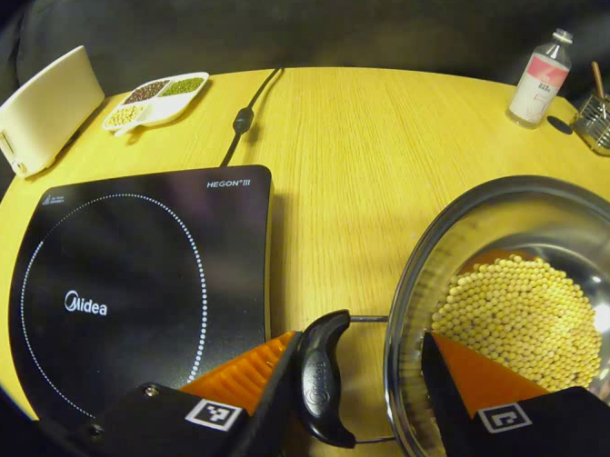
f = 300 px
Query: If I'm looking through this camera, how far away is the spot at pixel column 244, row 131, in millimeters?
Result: I'd say 271 millimeters.
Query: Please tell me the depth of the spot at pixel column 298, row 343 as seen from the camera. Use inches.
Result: It's 4.9 inches away.
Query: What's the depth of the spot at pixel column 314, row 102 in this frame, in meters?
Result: It's roughly 0.330 meters from the lens.
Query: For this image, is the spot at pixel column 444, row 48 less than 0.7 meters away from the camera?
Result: Yes
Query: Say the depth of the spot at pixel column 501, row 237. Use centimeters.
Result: Depth: 16.2 centimeters.
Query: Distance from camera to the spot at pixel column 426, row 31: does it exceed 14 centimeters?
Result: Yes
